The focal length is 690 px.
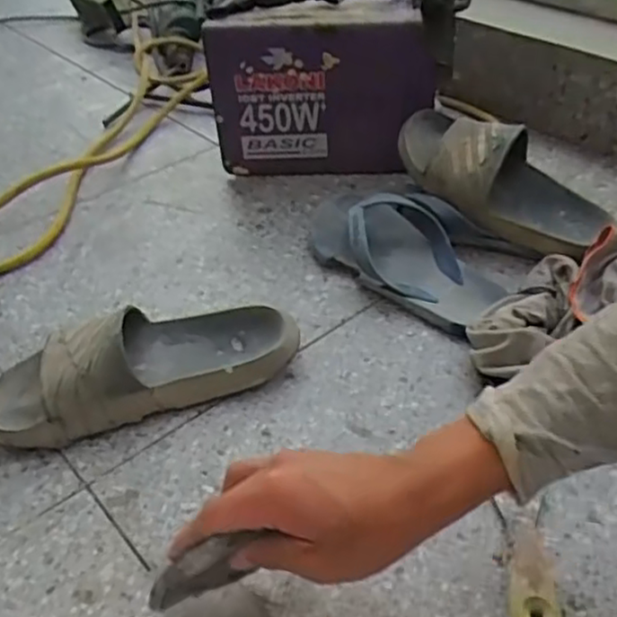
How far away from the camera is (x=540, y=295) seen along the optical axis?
2.013 ft

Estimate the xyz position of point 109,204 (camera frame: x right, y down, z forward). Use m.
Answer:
(-0.247, -0.129, 0.866)

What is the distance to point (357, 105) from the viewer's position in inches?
33.82

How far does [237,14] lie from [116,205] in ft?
0.897

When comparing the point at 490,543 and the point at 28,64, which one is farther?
the point at 28,64

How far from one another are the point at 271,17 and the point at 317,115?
125 mm

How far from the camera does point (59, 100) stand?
1.138 m

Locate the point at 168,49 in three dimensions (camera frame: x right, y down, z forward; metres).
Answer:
(-0.247, -0.457, 1.228)

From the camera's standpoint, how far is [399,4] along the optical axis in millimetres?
830

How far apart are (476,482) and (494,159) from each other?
0.432m

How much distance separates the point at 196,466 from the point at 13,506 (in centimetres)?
13.8

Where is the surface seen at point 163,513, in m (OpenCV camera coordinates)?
(-0.108, 0.154, 0.524)

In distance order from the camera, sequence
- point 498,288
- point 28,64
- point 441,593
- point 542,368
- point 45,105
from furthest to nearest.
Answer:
point 28,64
point 45,105
point 498,288
point 441,593
point 542,368

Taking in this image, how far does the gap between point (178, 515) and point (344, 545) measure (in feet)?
0.629

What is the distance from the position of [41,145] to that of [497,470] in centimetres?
89.9

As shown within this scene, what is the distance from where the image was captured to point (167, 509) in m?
0.527

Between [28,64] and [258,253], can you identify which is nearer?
[258,253]

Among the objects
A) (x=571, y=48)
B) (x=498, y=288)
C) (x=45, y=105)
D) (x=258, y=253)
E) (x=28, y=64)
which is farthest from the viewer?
(x=28, y=64)

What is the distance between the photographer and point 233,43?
816mm

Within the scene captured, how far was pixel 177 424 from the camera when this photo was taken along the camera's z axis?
587mm

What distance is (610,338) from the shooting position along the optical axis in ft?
1.212

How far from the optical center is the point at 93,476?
21.78 inches

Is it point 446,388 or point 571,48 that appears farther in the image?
point 571,48
